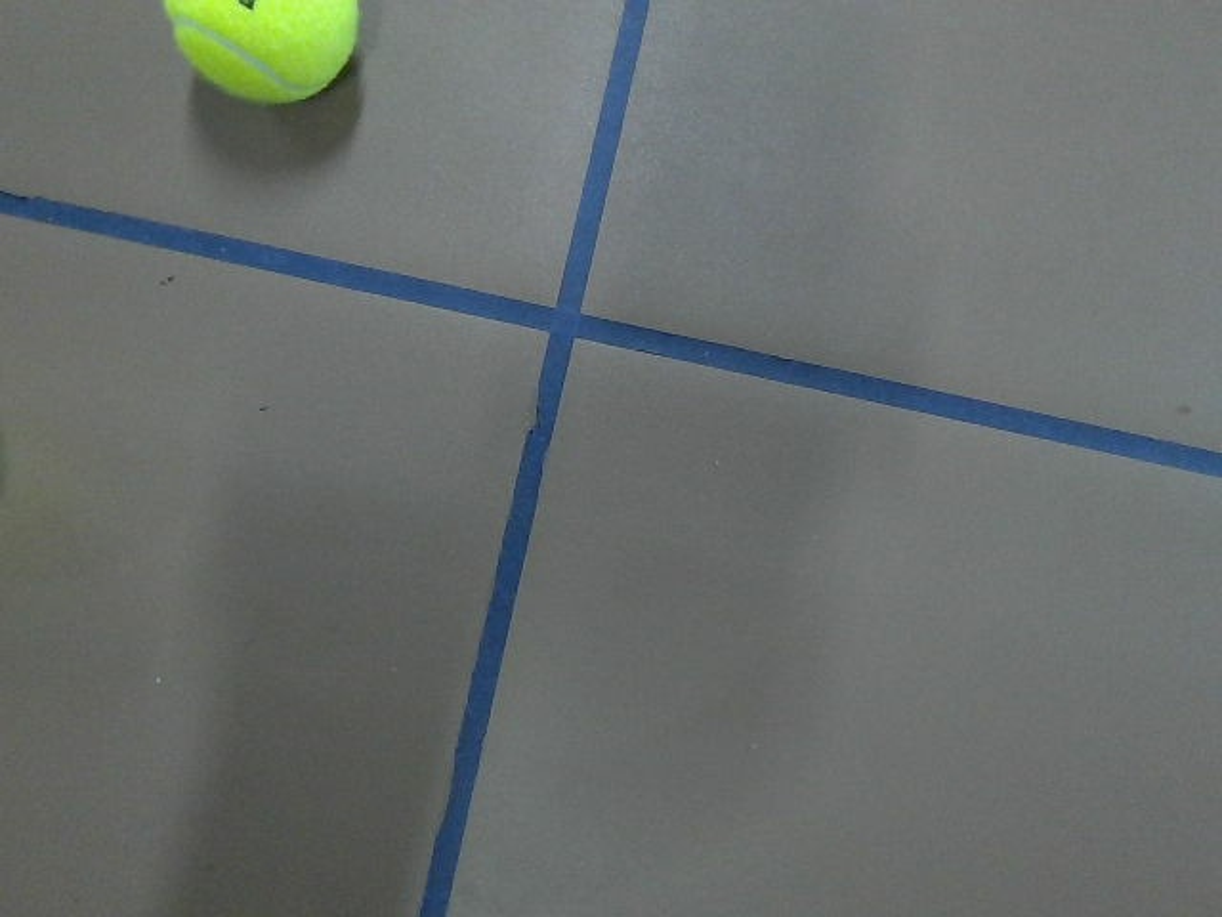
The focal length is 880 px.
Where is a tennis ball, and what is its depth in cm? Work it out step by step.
Position in the image: (264, 48)
Edges: (182, 51), (352, 51)
Span in pixels = 352 - 182 = 170 px
Real span ≈ 6.0 cm
Distance = focal length · real span / span in pixels = 880 · 6.0 / 170 = 31.1 cm
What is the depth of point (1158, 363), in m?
0.367
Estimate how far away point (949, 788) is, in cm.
35.0
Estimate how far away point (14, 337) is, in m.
0.350
